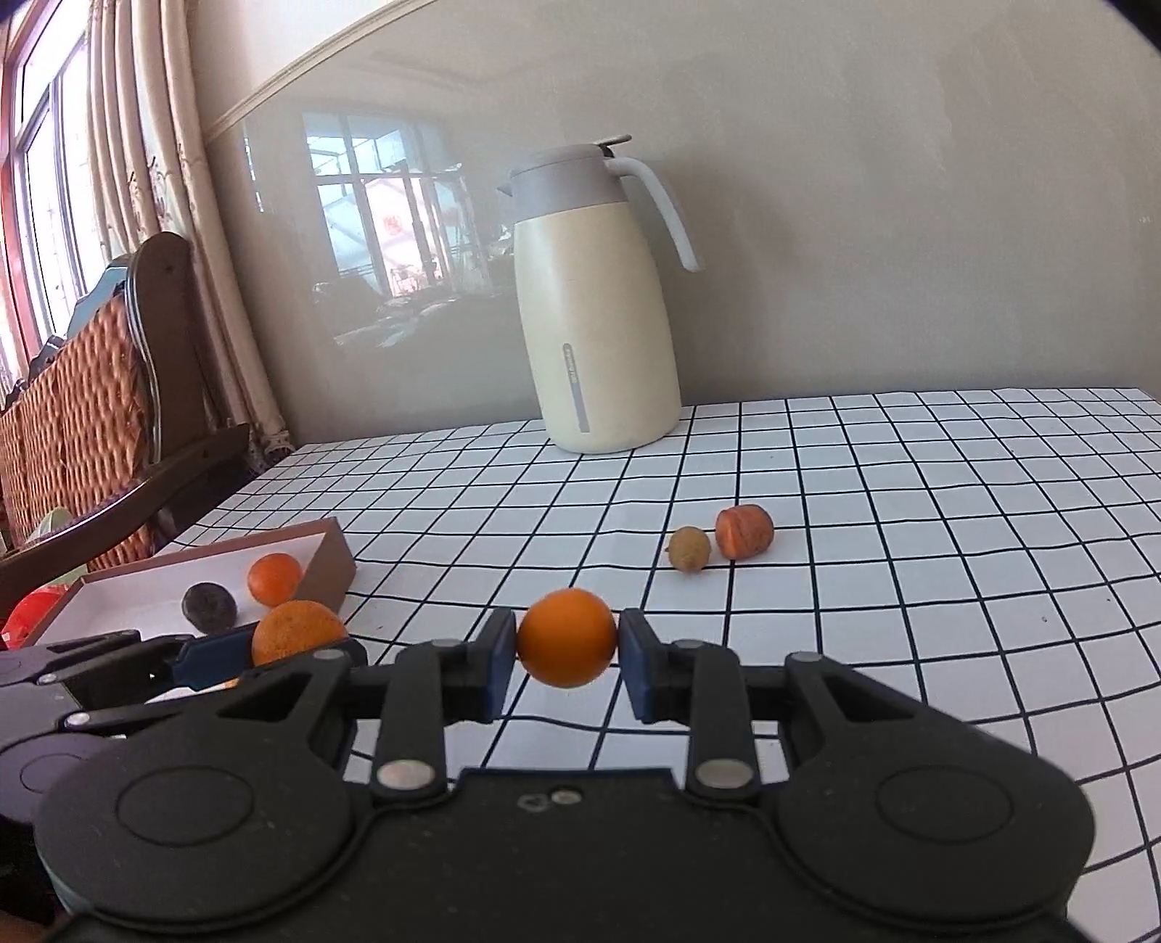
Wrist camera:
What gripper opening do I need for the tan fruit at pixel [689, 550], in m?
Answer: 0.025 meters
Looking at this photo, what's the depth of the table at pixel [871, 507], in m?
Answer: 0.315 meters
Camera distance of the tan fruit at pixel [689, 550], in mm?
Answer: 293 millimeters
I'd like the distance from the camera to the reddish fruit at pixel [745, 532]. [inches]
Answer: 11.4 inches
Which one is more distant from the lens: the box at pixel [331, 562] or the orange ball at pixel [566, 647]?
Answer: The box
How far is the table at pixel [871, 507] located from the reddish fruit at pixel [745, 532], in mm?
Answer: 103 millimeters
